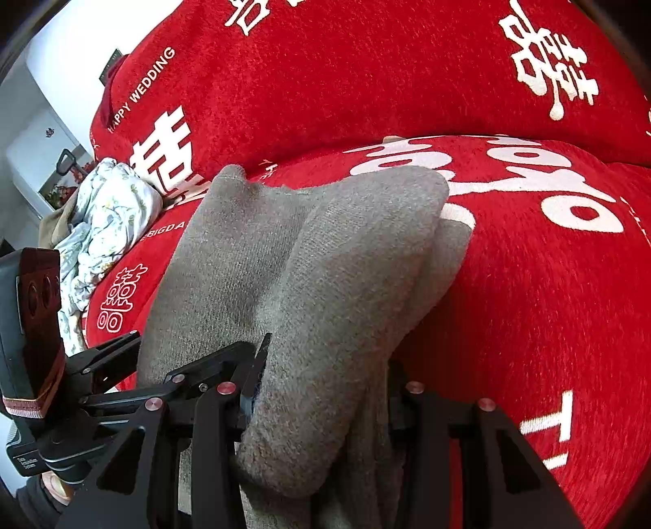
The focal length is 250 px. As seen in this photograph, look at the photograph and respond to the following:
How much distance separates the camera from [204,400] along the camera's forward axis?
7.1cm

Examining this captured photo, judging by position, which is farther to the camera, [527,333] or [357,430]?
[527,333]

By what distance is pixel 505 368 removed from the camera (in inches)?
4.36

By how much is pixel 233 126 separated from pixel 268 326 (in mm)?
436

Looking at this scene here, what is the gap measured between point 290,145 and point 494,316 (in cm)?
41.9

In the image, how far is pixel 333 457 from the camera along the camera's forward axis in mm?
66

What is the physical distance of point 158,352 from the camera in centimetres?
12.3

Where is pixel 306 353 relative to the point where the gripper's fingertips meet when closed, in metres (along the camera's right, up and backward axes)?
(-0.005, 0.011, 0.046)

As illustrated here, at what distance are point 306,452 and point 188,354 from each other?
3.81 inches

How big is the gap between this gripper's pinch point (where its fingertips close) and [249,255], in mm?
78

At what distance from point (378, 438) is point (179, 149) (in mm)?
697

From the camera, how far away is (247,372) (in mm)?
91

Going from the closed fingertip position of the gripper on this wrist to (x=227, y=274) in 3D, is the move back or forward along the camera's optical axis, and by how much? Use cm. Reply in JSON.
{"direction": "forward", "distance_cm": 2.5}

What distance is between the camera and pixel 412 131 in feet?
1.075

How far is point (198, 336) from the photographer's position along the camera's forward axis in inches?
5.23

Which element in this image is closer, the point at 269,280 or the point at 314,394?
the point at 314,394

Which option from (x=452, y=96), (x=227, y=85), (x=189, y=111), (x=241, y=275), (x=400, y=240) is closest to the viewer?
(x=400, y=240)

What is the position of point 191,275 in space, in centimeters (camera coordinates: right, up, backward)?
(-8.7, 0.1, -15.3)

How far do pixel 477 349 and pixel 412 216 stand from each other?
0.303 ft

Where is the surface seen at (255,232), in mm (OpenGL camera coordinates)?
(-46, 33, -175)

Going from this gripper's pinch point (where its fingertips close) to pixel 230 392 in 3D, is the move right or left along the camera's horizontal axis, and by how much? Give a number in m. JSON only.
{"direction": "left", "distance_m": 0.032}

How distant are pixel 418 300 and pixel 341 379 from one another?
0.165 feet

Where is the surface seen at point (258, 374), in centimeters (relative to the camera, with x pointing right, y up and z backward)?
(-2.3, -3.6, -8.7)

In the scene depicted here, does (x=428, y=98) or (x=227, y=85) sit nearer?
(x=428, y=98)

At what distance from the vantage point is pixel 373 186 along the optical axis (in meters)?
0.125

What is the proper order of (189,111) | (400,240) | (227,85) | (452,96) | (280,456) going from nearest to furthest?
(280,456) → (400,240) → (452,96) → (227,85) → (189,111)

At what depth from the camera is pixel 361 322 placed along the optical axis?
0.086 metres
